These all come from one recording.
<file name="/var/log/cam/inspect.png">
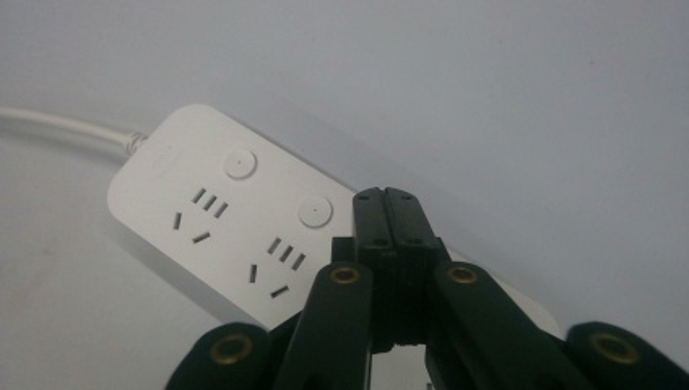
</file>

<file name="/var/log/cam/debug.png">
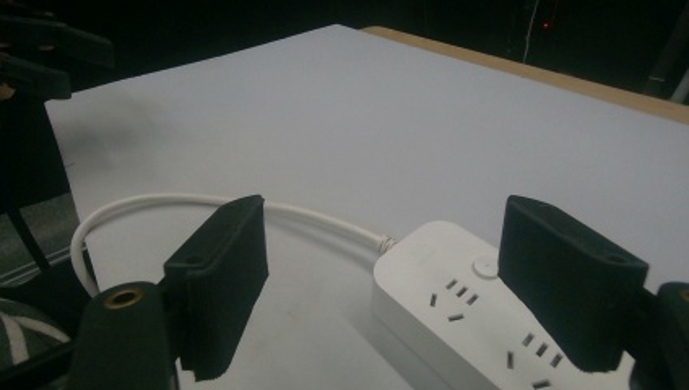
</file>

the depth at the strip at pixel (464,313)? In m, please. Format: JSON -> {"result_m": 0.171}
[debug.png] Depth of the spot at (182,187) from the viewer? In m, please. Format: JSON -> {"result_m": 0.311}
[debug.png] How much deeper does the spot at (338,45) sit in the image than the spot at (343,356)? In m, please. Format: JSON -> {"result_m": 0.419}
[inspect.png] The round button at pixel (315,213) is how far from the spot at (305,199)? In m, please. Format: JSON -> {"result_m": 0.008}
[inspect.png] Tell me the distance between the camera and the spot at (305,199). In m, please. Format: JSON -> {"result_m": 0.156}
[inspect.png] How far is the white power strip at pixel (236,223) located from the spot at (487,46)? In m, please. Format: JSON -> {"result_m": 0.187}
